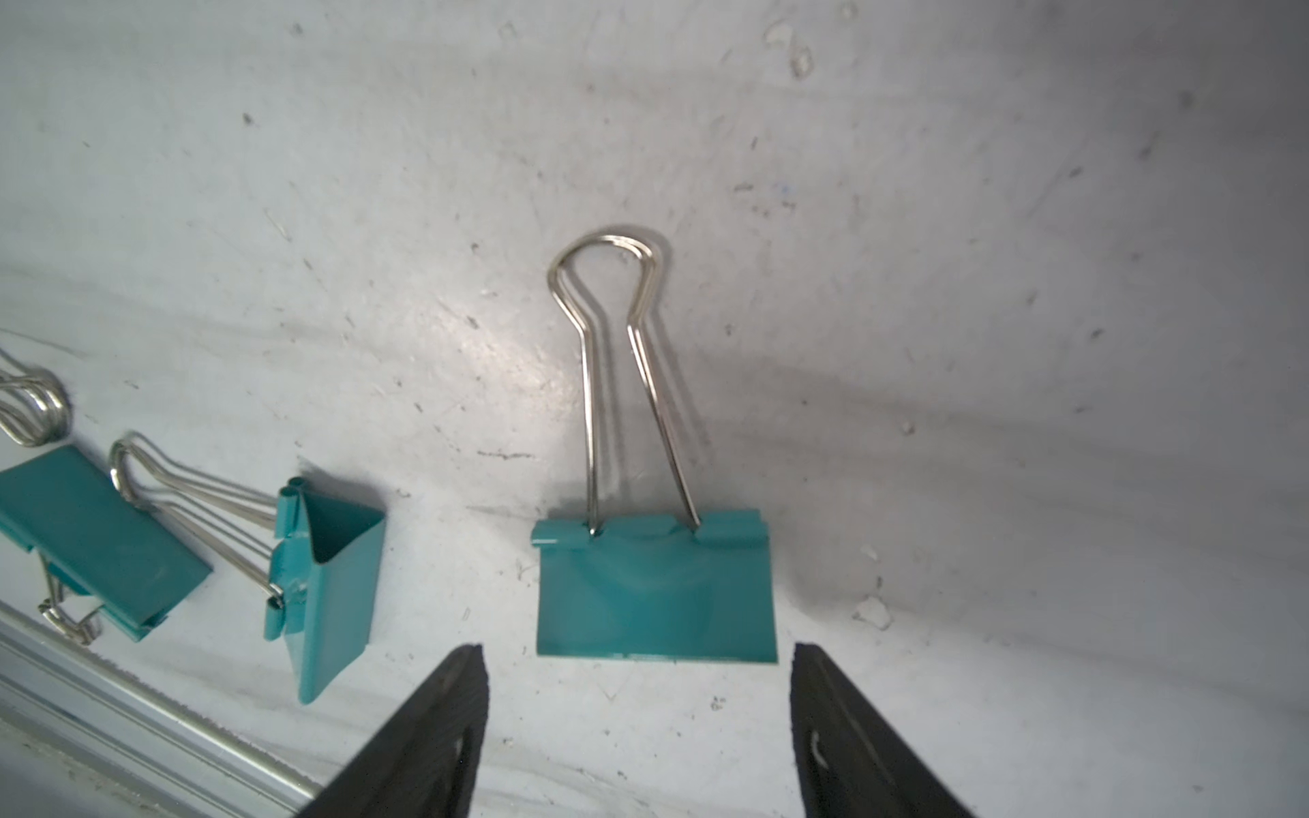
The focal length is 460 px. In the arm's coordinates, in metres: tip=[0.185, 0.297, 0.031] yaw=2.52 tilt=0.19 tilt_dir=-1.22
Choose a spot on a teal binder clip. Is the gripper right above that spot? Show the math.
Teal binder clip: at (656, 586)
Where the gripper would land: (642, 668)
Gap right in the image ≈ 0.002 m
Gap up in the image ≈ 0.014 m
Image right, in the arm's axes = (cos(yaw), sin(yaw)) = (cos(2.52), sin(2.52)) = (-0.813, 0.582)
Image up, in the arm's axes = (-sin(yaw), cos(yaw)) = (-0.582, -0.813)
Move = gap right × image right + gap up × image up = 0.002 × (-0.813, 0.582) + 0.014 × (-0.582, -0.813) = (-0.010, -0.010) m
New position = tip + move = (0.185, 0.297) + (-0.010, -0.010) = (0.175, 0.287) m
Distance to move = √((-0.010)² + (-0.010)²) = 0.014 m
Lined up (within 0.02 m)? 0.014 < 0.02, so yes
